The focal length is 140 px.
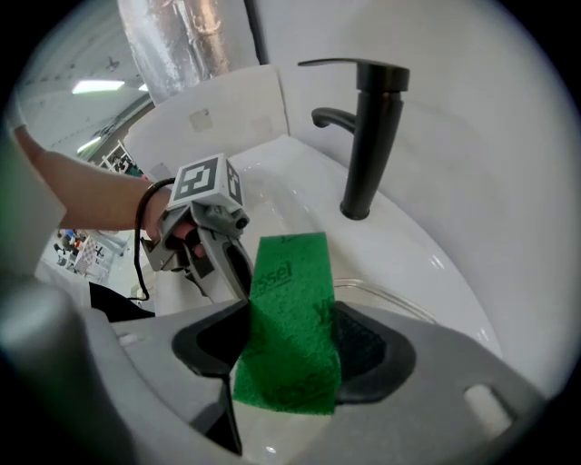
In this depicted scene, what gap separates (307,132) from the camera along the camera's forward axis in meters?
0.338

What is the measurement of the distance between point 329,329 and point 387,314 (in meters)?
0.039

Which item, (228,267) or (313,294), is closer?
(313,294)

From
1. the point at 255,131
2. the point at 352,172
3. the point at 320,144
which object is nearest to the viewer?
the point at 352,172

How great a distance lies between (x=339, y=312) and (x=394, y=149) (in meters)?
0.229

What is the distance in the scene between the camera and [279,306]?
0.095 meters

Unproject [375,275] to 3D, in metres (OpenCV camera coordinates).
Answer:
(0.101, 0.052, 0.147)

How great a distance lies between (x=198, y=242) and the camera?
129 mm

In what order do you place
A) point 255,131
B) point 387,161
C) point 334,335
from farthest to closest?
point 255,131 → point 387,161 → point 334,335

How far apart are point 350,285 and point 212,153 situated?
1.672 ft

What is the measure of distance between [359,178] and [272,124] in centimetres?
41.6

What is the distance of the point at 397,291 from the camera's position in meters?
0.131

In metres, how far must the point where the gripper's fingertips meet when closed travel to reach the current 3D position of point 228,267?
0.064

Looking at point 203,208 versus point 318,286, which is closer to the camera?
point 318,286

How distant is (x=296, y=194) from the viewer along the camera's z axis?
0.245 metres

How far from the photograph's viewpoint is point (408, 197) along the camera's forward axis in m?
0.173

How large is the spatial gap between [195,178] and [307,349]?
0.190 metres

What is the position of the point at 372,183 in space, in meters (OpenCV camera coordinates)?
(0.093, -0.056, 0.140)

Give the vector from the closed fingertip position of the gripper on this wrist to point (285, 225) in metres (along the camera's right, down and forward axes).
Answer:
(-0.003, -0.064, 0.118)

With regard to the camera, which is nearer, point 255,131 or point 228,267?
point 228,267

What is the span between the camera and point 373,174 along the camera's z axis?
0.427 ft

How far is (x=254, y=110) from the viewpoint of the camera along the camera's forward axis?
337 millimetres

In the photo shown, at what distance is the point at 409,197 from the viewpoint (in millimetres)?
170

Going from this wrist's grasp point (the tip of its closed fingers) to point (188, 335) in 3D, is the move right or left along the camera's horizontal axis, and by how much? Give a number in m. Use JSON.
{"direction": "left", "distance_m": 0.038}

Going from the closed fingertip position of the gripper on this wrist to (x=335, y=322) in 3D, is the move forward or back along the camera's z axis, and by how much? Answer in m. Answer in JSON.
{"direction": "back", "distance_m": 0.024}

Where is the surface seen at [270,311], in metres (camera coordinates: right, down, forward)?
(-0.015, 0.059, 0.093)

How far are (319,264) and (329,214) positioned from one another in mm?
120
